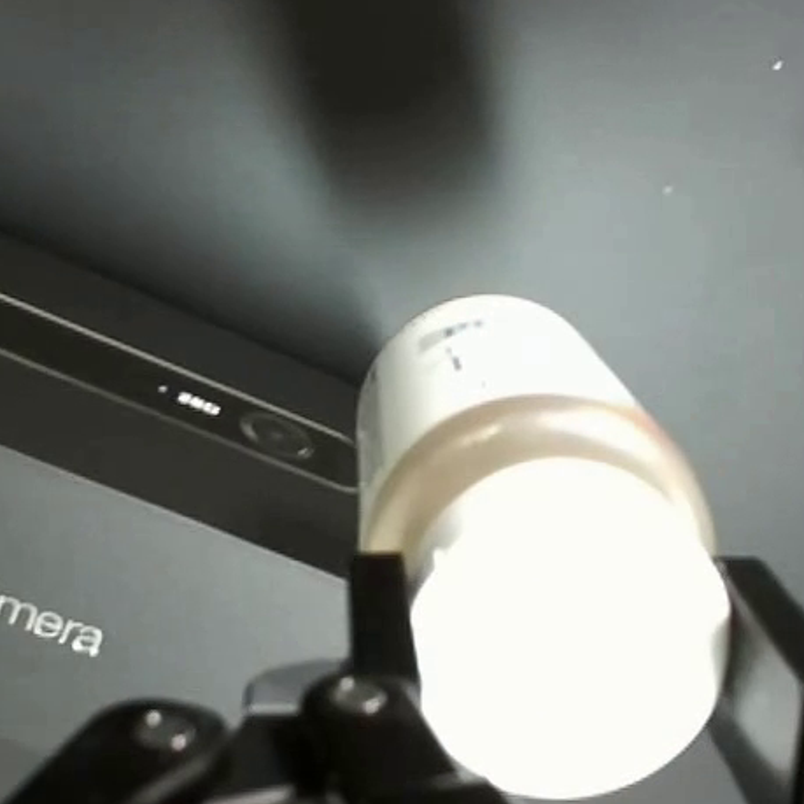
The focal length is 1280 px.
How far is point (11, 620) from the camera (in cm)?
28.0
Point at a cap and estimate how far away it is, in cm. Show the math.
Location: (570, 647)
Opposite edges: (571, 459), (571, 797)
Apparent size = 797 - 459 = 338 px
Real size ≈ 4.4 cm
Distance from the camera = focal length · real size / apparent size = 1280 · 4.4 / 338 = 16.7 cm
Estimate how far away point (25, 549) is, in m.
0.271
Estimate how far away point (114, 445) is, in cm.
27.7
